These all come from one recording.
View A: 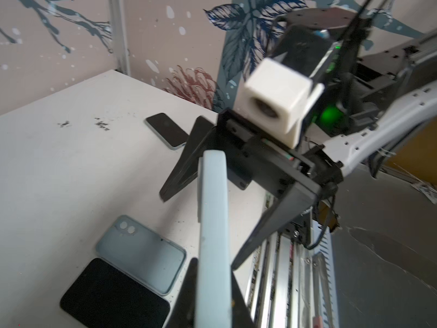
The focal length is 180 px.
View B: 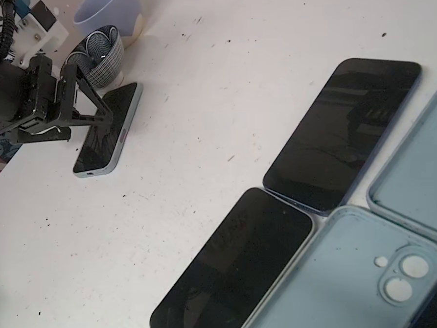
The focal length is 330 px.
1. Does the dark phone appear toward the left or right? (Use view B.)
right
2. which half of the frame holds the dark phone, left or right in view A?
left
